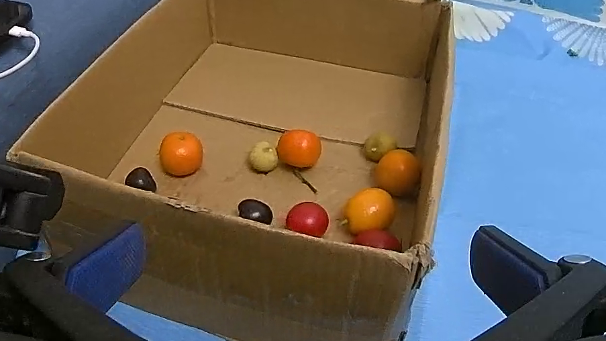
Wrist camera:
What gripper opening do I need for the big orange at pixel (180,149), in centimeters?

3.9 cm.

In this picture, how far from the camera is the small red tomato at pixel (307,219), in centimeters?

36.3 cm.

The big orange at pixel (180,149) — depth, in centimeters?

41.2 cm.

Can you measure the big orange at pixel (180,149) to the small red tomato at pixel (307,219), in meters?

0.126 m.

